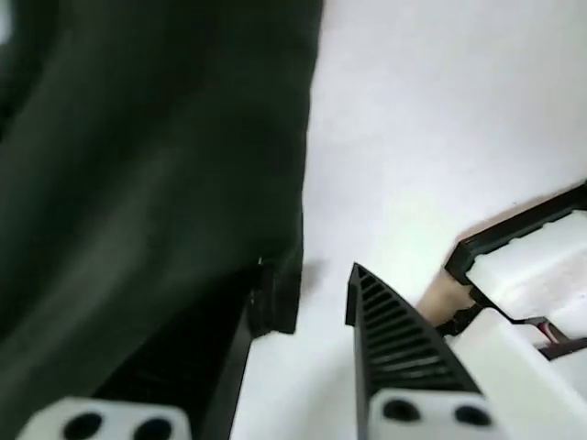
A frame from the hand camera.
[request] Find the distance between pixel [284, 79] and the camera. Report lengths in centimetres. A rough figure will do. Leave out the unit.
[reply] 10
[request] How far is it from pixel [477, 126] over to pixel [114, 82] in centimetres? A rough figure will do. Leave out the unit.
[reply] 10
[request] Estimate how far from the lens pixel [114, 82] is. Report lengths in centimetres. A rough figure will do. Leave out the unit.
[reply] 8
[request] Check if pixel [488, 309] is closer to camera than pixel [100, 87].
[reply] No.
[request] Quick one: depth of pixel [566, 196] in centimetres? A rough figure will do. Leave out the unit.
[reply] 16
